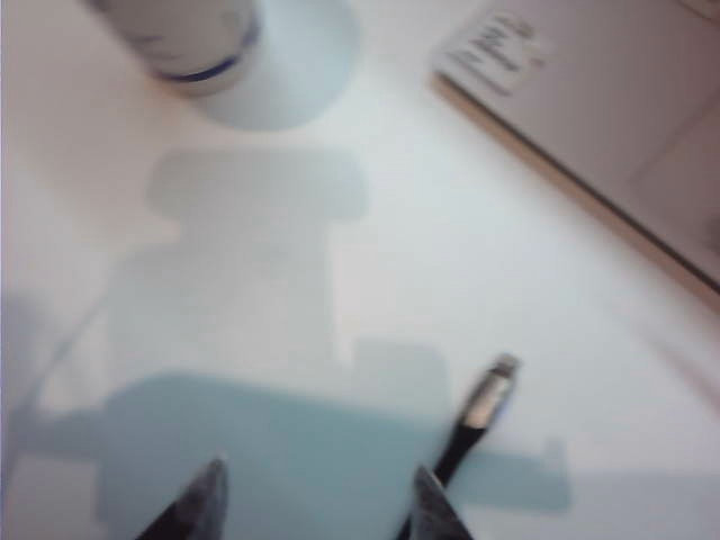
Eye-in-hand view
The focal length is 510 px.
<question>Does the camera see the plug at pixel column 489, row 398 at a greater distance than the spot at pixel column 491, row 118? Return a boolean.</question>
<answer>false</answer>
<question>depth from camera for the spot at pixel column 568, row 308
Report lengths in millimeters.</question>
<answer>about 179mm</answer>
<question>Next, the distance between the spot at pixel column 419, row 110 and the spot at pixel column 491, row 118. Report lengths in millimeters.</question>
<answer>about 29mm</answer>
